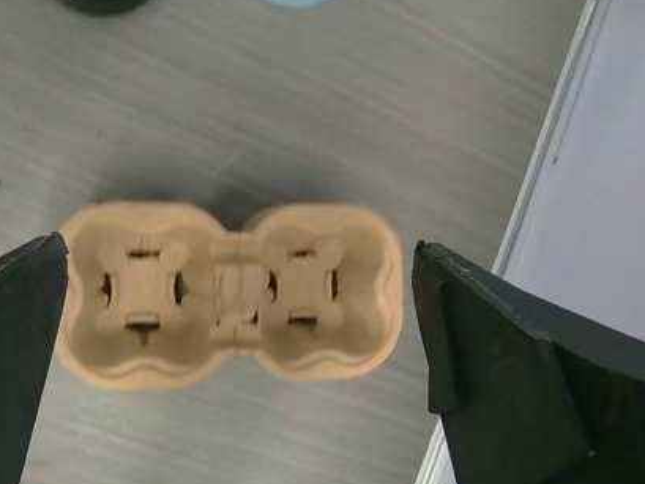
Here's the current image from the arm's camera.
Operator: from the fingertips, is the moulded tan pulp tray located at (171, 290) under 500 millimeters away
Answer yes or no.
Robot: Yes.
